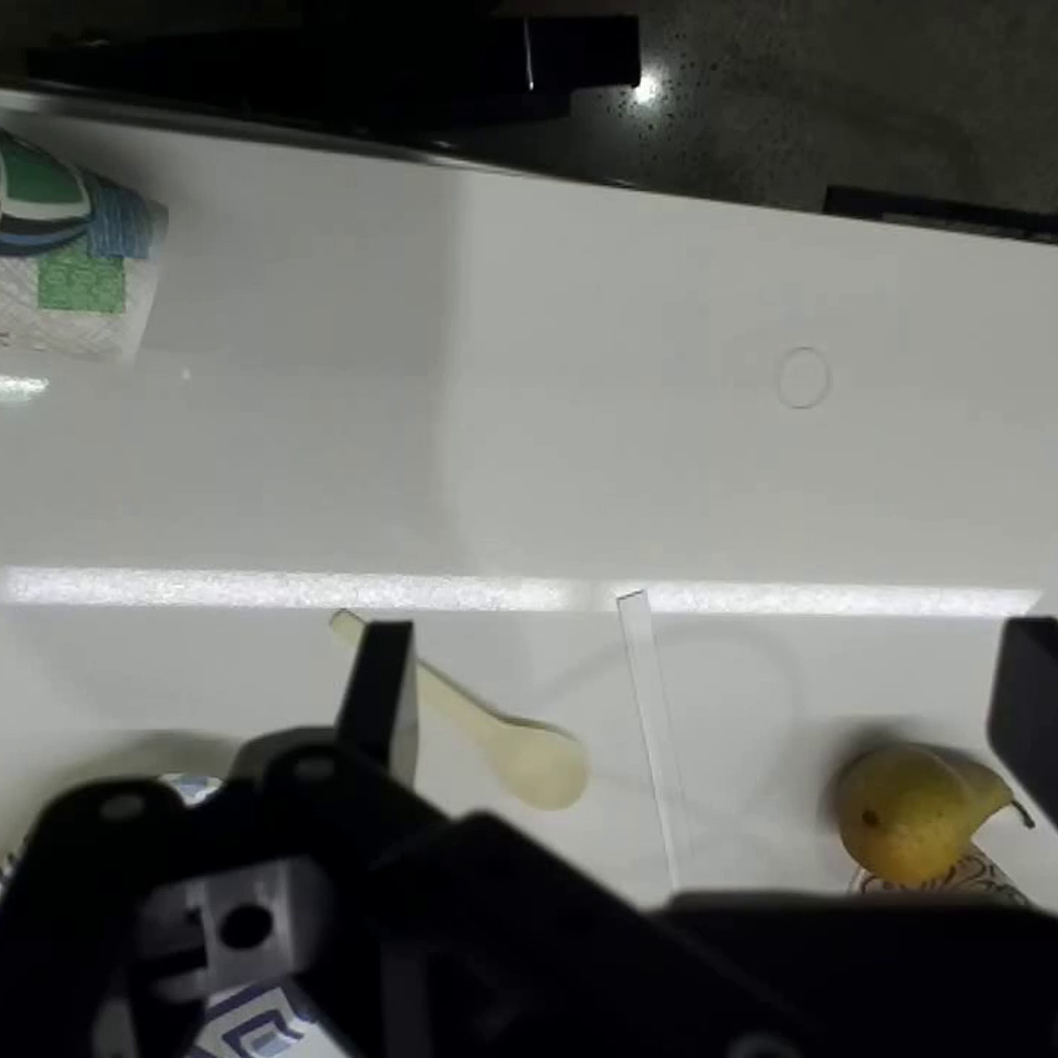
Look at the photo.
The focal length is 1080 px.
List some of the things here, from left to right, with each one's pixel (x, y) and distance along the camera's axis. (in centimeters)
- wooden spoon: [545, 766], 50.7 cm
- yellow green pear: [908, 813], 50.6 cm

